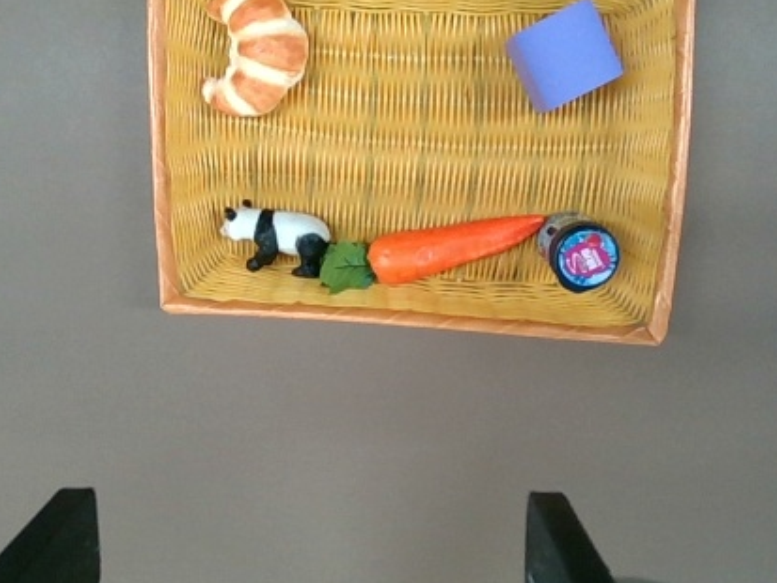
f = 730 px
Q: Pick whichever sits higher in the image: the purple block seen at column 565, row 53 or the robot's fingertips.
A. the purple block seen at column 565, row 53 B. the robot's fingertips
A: A
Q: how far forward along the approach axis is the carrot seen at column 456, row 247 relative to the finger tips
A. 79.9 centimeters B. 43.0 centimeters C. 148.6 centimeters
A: B
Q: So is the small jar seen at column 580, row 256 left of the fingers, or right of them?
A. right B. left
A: A
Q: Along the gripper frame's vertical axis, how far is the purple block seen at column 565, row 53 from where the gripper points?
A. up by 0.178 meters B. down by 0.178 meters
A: A
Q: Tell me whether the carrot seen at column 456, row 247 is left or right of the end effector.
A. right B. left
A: A
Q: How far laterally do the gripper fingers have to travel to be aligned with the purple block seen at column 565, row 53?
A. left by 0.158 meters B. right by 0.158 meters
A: B
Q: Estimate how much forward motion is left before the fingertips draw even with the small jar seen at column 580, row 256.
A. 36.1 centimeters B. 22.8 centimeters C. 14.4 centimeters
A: A
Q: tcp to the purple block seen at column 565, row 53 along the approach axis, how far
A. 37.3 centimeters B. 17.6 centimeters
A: A
